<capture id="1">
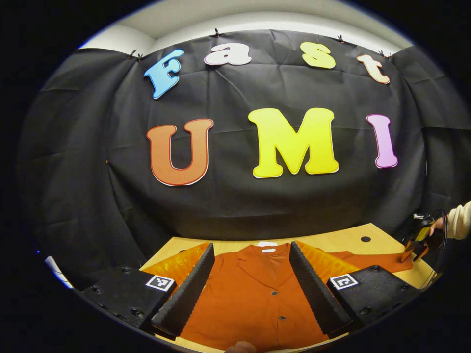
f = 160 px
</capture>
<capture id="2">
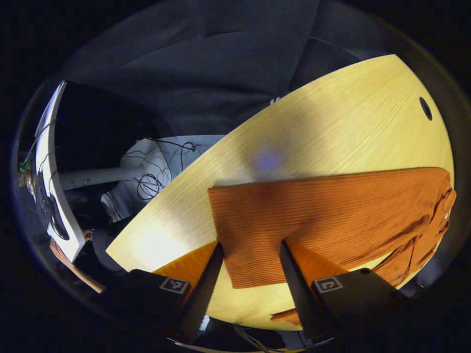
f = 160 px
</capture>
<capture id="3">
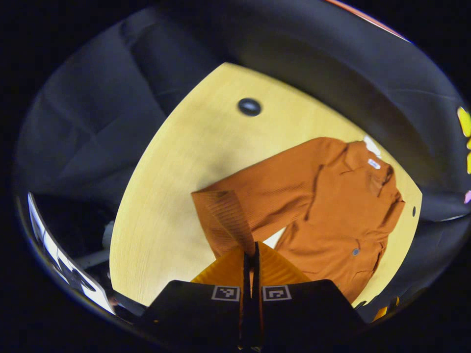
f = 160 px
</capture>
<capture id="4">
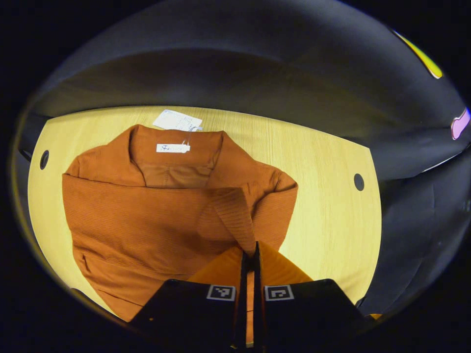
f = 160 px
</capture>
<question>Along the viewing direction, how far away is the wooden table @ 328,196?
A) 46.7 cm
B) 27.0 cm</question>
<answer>B)</answer>
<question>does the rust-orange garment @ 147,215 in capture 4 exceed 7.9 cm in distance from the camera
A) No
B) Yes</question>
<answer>B)</answer>
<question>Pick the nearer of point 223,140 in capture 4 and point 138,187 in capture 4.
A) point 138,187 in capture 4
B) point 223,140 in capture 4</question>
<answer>A)</answer>
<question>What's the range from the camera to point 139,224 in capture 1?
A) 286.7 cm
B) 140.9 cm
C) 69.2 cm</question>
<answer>C)</answer>
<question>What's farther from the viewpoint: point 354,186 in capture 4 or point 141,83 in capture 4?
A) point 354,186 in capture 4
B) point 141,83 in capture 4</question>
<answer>A)</answer>
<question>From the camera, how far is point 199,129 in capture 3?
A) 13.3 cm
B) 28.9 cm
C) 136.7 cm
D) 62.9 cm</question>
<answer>B)</answer>
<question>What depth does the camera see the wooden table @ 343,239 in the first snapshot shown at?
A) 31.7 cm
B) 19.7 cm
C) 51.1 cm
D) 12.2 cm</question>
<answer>C)</answer>
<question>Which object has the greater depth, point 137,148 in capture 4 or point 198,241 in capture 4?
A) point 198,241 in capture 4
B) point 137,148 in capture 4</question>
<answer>B)</answer>
